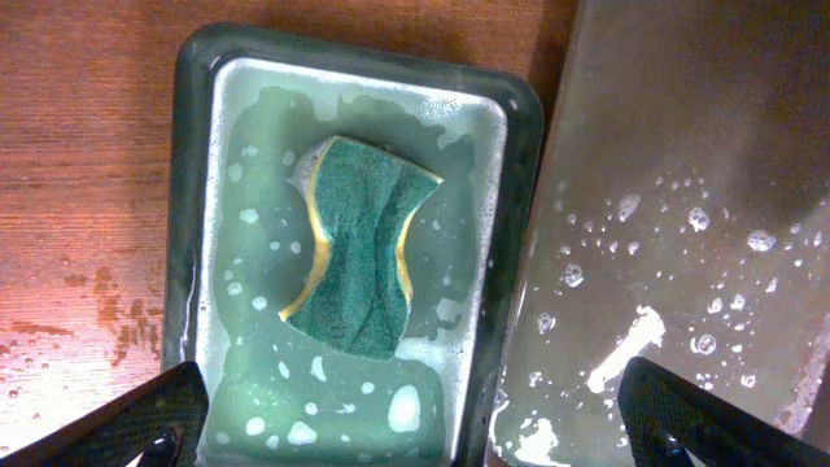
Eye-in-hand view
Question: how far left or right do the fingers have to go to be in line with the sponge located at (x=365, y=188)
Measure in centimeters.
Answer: left 2.8 cm

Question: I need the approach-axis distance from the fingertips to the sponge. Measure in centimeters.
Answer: 14.9 cm

